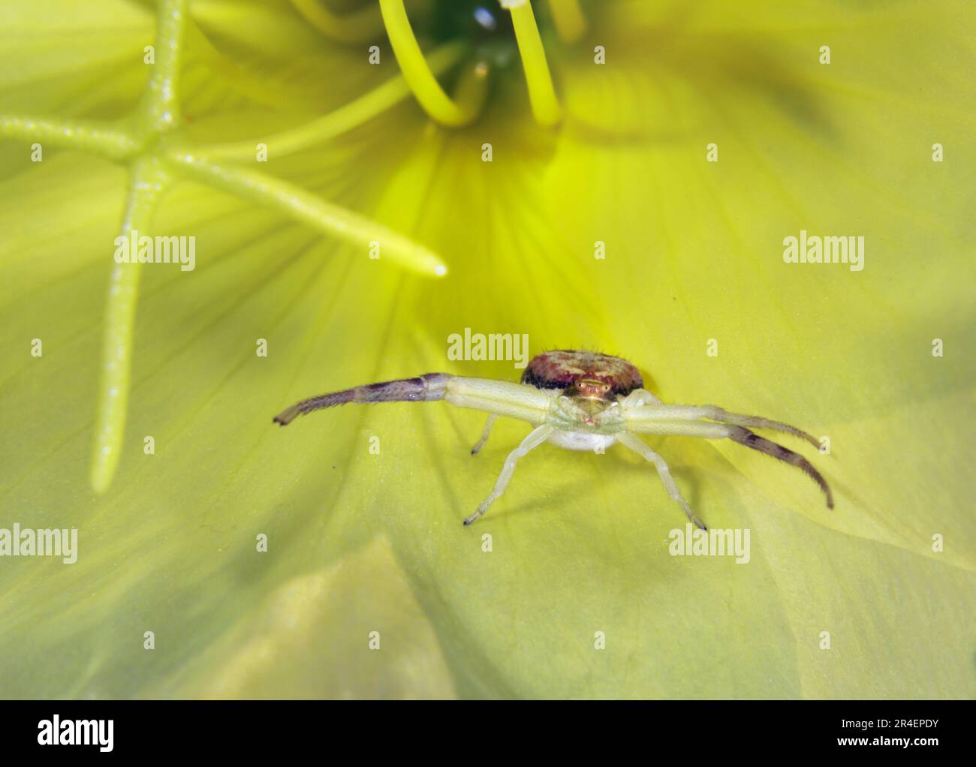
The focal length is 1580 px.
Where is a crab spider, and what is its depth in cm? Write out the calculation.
Pixel: (575, 413)
Edges: (282, 413), (817, 444)
Span in the image = √((817 - 282)² + (444 - 413)²) = 536 px
Actual span ≈ 1.1 cm
Distance = focal length · actual span / span in the image = 1580 · 1.1 / 536 = 3.2 cm
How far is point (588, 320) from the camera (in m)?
0.036
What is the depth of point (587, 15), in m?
0.038
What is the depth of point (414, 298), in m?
0.036
